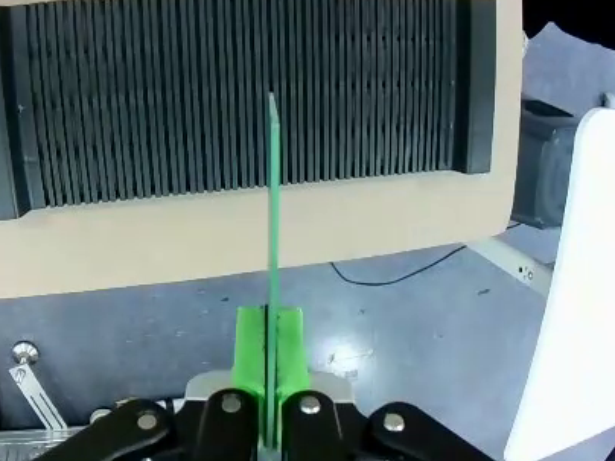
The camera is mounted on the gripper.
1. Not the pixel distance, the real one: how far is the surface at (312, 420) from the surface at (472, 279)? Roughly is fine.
Approx. 1.8 metres
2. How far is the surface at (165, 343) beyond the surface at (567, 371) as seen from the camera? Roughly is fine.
Approx. 0.8 metres
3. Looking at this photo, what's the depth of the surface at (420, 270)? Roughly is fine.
Approx. 1.7 metres
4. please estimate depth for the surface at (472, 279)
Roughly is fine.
Approx. 1.8 metres
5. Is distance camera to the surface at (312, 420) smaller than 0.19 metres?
Yes
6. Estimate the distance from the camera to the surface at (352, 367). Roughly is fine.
Approx. 1.8 metres
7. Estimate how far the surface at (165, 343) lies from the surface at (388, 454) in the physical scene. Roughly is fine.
Approx. 1.5 metres
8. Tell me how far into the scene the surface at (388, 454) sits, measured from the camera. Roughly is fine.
Approx. 0.1 metres
